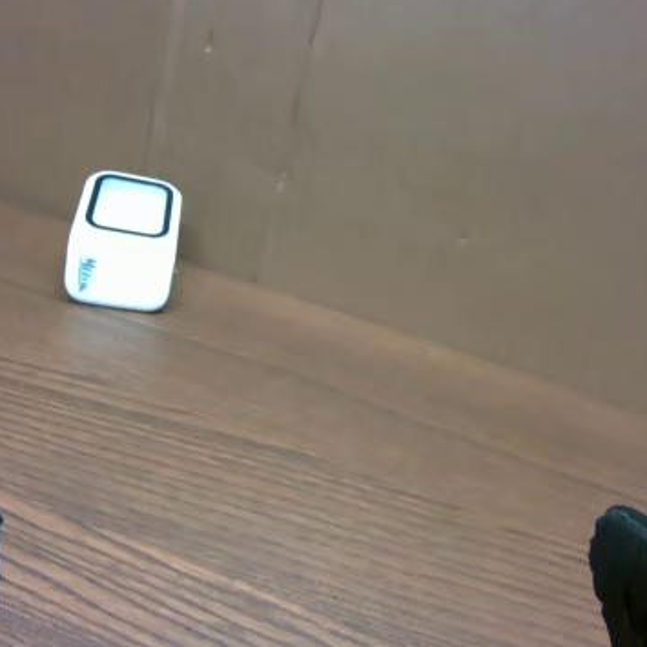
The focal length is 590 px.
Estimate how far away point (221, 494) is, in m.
0.356
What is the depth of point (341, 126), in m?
0.577
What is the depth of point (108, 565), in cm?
29.3
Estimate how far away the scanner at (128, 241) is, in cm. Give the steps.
Real span ≈ 8.9 cm
Opposite edges: (70, 233), (176, 248)
Span in the image = √((176 − 70)² + (248 − 233)²) = 107 px
Distance from the camera = focal length × real span / span in the image = 590 × 8.9 / 107 = 49.1 cm
